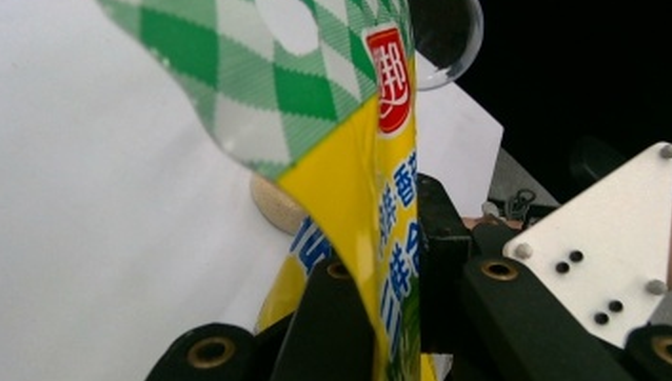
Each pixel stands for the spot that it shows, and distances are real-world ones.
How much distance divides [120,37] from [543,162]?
141.8 centimetres

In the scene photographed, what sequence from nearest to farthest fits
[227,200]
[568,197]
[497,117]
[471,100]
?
[227,200] → [471,100] → [497,117] → [568,197]

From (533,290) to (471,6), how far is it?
233mm

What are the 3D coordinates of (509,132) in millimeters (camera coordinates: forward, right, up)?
(1392, 593, 199)

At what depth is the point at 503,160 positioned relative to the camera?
1.709m

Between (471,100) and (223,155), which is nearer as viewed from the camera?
(223,155)

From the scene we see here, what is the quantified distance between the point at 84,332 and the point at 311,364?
8.90 inches

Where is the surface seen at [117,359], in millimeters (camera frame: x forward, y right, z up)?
(231, -121, -94)

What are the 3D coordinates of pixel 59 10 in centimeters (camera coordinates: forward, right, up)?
(31.3, -20.2, 13.2)

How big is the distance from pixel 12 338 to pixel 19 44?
0.632 feet

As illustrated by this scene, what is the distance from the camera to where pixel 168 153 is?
303 millimetres

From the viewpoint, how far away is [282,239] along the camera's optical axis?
316mm

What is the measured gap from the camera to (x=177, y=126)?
31.7 cm

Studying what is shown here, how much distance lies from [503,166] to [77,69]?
1686 millimetres

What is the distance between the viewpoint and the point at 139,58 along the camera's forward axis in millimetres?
328

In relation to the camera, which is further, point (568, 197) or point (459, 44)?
point (568, 197)

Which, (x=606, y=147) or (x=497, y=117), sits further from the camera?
(x=497, y=117)

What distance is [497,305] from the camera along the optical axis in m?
0.064

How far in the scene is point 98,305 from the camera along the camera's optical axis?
0.783ft

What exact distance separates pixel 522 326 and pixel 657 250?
0.396ft

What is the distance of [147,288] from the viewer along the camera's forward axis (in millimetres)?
255

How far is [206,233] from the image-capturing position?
0.290 meters

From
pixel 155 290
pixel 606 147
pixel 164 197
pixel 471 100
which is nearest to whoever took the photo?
pixel 155 290
